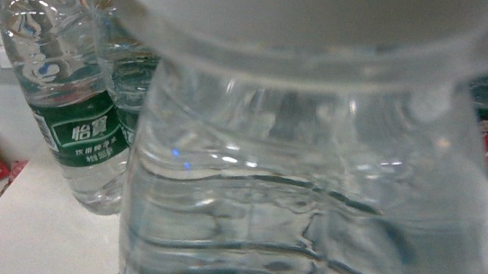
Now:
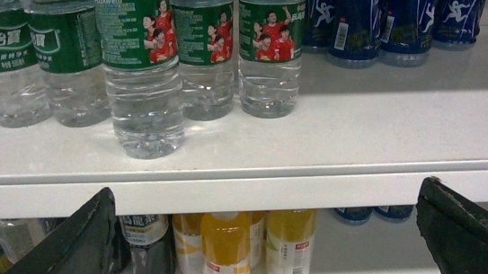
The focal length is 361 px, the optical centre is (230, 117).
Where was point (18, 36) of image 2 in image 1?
[104, 123]
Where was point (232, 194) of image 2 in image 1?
out of view
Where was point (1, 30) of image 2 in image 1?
[84, 122]
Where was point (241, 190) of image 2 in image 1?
out of view
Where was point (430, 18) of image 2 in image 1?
out of view
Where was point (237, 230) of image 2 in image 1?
out of view
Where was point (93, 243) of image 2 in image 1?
on the gripper
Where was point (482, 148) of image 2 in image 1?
out of view
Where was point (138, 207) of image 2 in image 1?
out of view
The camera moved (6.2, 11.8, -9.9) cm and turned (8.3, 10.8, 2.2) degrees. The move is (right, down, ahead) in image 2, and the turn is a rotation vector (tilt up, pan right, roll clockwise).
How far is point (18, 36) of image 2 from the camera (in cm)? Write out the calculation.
Same point in image 1: (104, 123)
Lens distortion: small
Without the rotation = (104, 123) rotated by (-8.3, -10.8, -2.2) degrees = (20, 186)
Disparity in y = 186 - 36 = 150 px
Pixels from centre = 186 - 117 = 69 px
Depth = (focal length * move down - pixels from centre * move ahead) / disparity = (361 * 11.8 - 69 * (-9.9)) / 150 = (4259.8 - (-683.1)) / 150 = 4942.9 / 150 = 33.0 cm
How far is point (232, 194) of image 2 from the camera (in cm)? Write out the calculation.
Same point in image 1: out of view, so can't triangulate
Depth by eye ~ 29.9 cm
